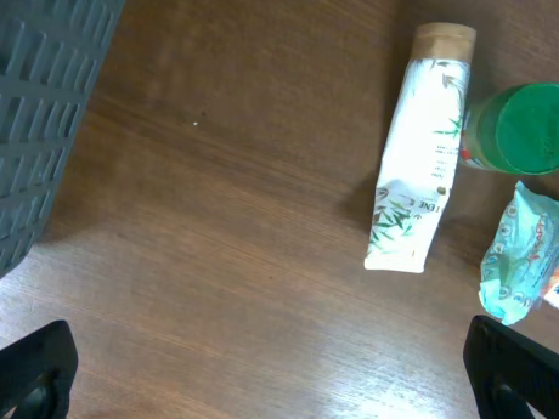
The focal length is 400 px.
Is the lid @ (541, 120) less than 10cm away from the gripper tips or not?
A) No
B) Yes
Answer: A
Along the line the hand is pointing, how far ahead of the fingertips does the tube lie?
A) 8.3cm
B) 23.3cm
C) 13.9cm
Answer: B
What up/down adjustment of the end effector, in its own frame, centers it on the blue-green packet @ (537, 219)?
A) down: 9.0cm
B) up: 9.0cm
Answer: A
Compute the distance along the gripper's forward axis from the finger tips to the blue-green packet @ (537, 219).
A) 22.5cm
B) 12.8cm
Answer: A
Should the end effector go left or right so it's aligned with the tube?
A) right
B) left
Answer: A
